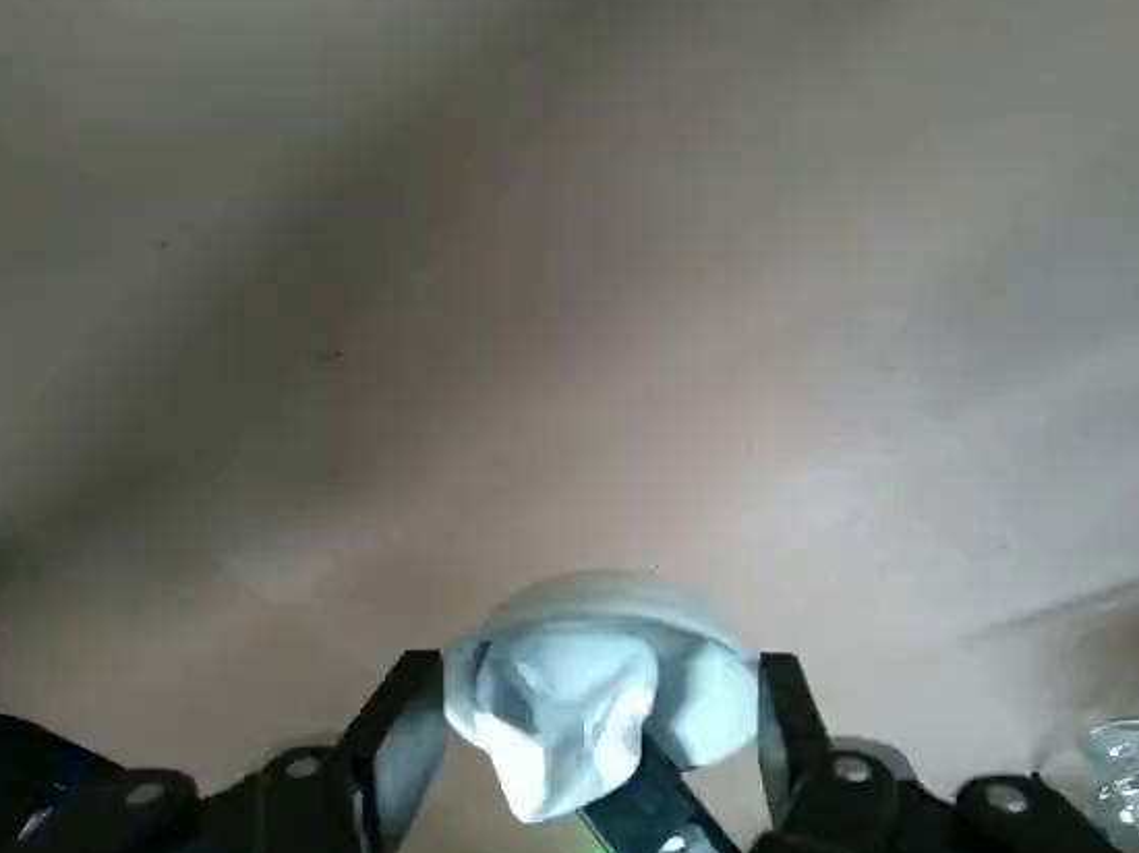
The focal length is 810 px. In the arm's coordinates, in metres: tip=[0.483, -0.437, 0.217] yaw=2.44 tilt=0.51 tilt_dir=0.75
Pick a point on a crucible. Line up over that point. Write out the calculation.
Crucible: at (611, 595)
Spot straight below the gripper: (603, 688)
Error right in the picture ≈ 0.001 m
Error up in the picture ≈ 0.014 m
Picture right, in the arm's axes = (cos(yaw), sin(yaw)) = (cos(2.44), sin(2.44)) = (-0.764, 0.645)
Picture up, in the arm's axes = (-sin(yaw), cos(yaw)) = (-0.645, -0.764)
Move = error right × picture right + error up × picture up = 0.001 × (-0.764, 0.645) + 0.014 × (-0.645, -0.764) = (-0.010, -0.010) m
New position = tip + move = (0.483, -0.437) + (-0.010, -0.010) = (0.473, -0.447) m
Distance to move = √((-0.010)² + (-0.010)²) = 0.014 m
Lined up already (within 0.02 m)? 0.014 < 0.02, so yes
